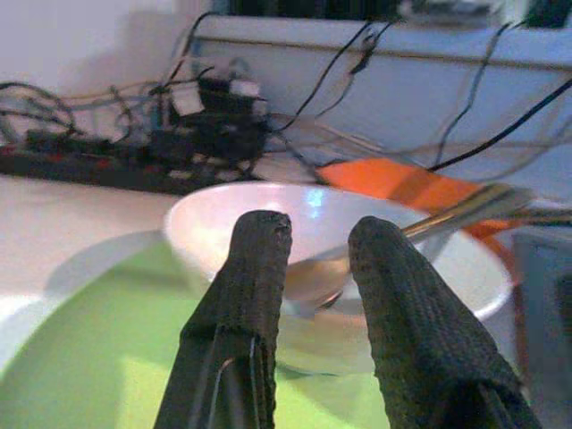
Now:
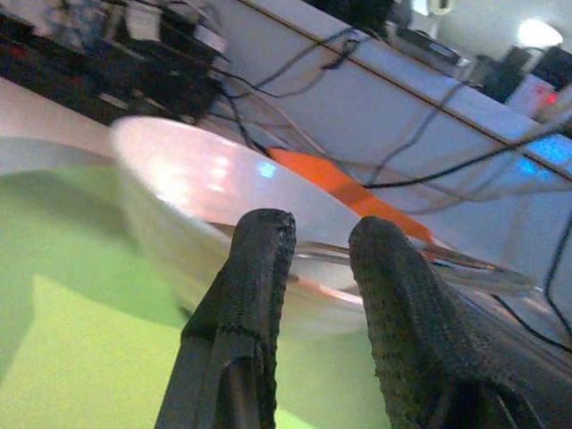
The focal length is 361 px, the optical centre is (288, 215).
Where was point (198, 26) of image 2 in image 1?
[231, 82]
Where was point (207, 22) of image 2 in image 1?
[238, 74]
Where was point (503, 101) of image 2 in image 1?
[561, 24]
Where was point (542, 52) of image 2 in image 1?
out of view
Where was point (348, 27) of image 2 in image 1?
[364, 24]
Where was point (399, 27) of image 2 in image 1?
[415, 2]
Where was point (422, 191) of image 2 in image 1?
[497, 153]
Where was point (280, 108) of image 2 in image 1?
[326, 124]
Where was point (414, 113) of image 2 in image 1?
[460, 77]
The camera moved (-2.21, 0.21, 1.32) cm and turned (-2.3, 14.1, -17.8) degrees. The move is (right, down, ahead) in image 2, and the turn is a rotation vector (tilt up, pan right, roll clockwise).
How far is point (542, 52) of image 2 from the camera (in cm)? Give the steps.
Match in image 1: out of view, so can't triangulate
Depth ≈ 51.0 cm
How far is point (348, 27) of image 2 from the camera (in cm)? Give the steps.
Match in image 1: (364, 24)
Lens distortion: small
Without the rotation = (364, 24) rotated by (2.3, -14.1, 17.8) degrees = (332, 32)
Parallax in x = 332 - 348 = -16 px
Pixels from centre = 332 - 288 = 44 px
Depth = (focal length × move right - pixels from centre × move ahead) / parallax = (361 × (-2.21) - 44 × 1.32) / (-16) = (-797.81 - 58.08) / (-16) = -855.89 / (-16) = 53.5 cm
